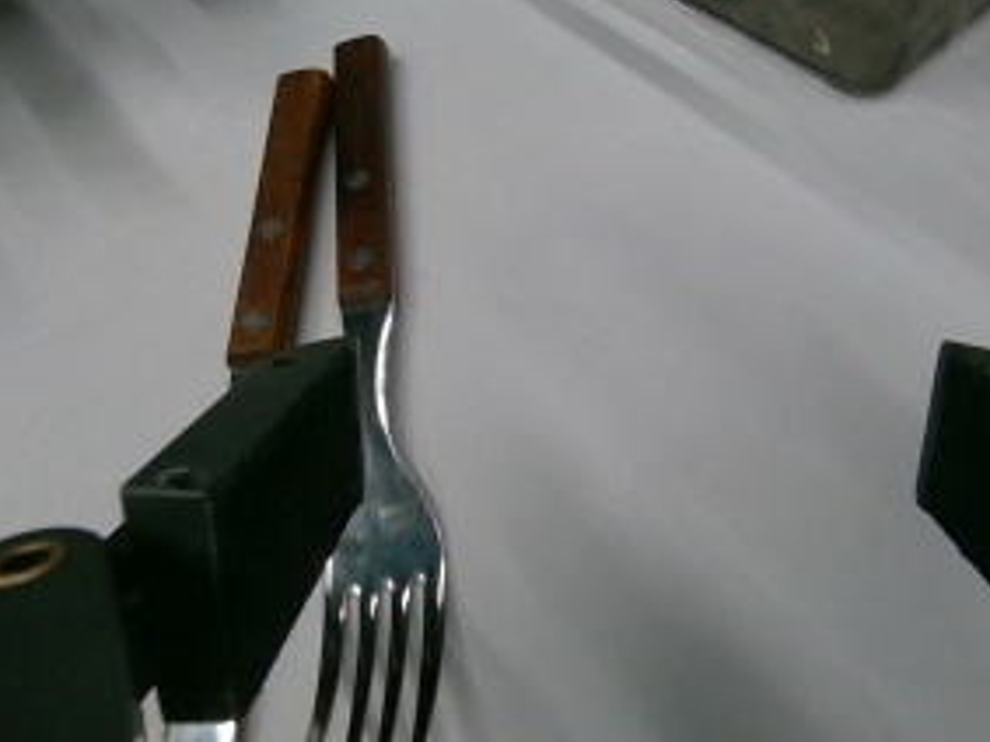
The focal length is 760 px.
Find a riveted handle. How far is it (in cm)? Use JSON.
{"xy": [264, 316], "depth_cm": 17.6}
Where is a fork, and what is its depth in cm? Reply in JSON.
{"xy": [383, 579], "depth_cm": 14.6}
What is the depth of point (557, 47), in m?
0.230
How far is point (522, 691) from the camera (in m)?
0.134
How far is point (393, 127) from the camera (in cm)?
22.1
